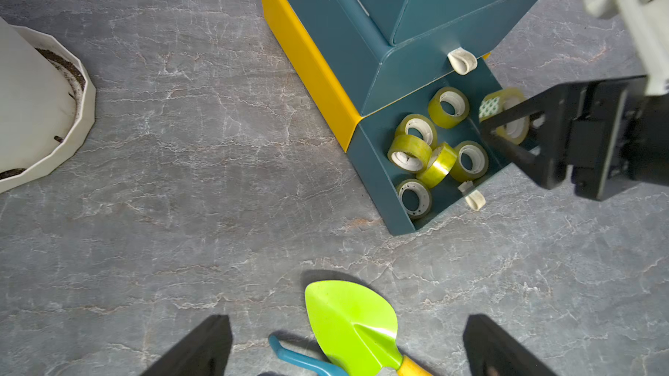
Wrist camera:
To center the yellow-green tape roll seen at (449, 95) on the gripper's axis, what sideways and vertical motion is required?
The sideways and vertical offset from the gripper's axis to the yellow-green tape roll seen at (449, 95) is 140 mm to the right and 41 mm up.
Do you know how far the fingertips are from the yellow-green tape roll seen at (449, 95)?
About 316 mm from the yellow-green tape roll seen at (449, 95).
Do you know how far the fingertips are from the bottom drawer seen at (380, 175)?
About 160 mm from the bottom drawer seen at (380, 175).
